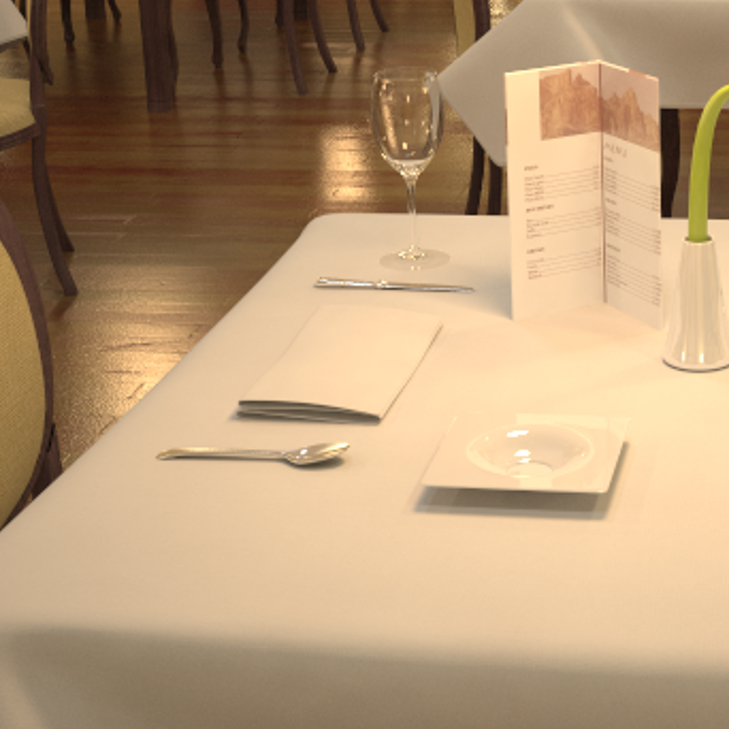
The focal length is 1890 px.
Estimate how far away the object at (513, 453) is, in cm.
166.3
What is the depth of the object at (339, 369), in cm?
191.6
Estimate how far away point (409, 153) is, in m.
2.192
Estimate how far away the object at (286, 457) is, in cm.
171.1
